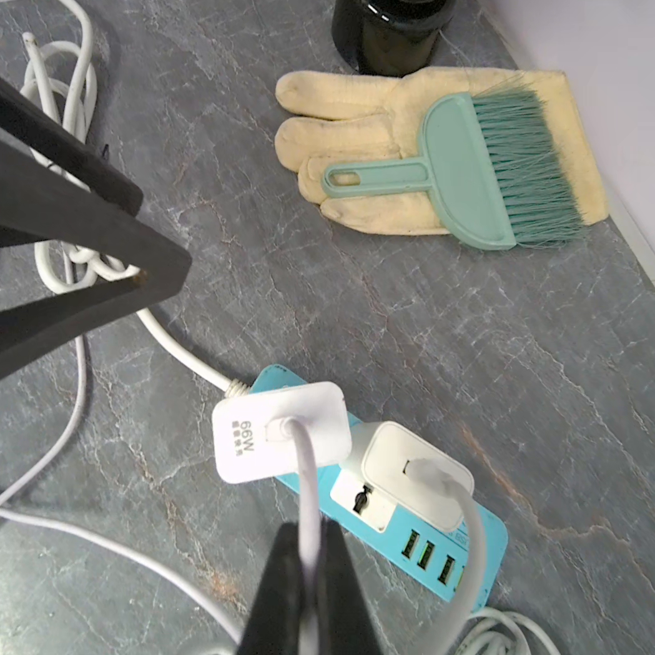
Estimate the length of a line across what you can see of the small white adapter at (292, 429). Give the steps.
True size ≈ 4.2 cm
Edges: (215, 444), (347, 419)
Size in pixels = √((347 − 215)² + (444 − 419)²) = 134 px
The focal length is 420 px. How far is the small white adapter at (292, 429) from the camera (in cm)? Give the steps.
Distance from the camera = focal length × true size ÷ size in pixels = 420 × 4.2 ÷ 134 = 13.2 cm
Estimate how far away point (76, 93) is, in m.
0.291
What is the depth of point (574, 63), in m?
0.356
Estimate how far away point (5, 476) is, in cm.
23.1
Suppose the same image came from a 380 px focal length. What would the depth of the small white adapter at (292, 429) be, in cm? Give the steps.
Distance from the camera = focal length × true size ÷ size in pixels = 380 × 4.2 ÷ 134 = 11.9 cm
